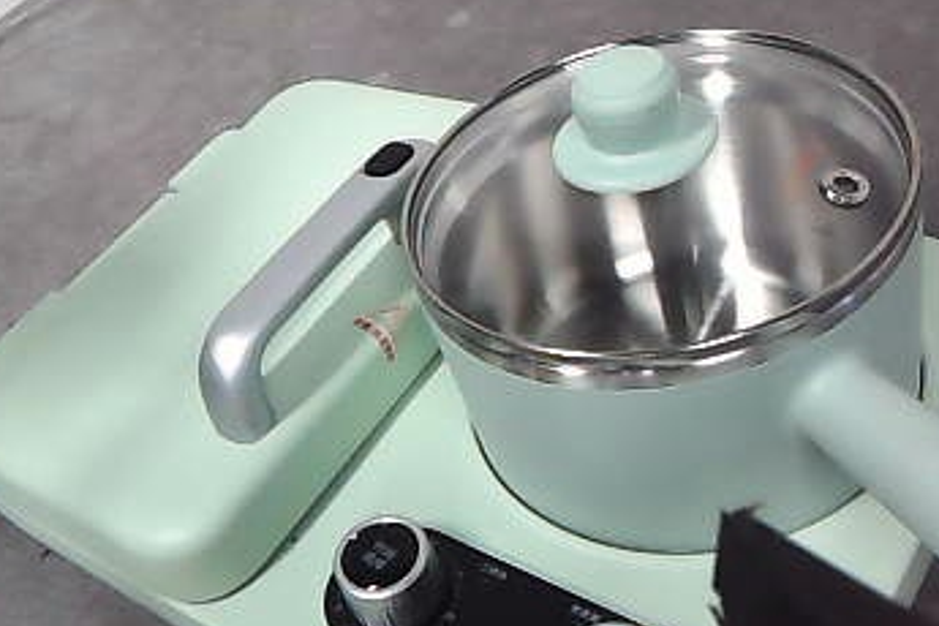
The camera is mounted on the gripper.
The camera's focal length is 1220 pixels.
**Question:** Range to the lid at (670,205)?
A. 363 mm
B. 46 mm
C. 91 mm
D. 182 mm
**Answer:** A. 363 mm

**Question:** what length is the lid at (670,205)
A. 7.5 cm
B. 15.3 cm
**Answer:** B. 15.3 cm

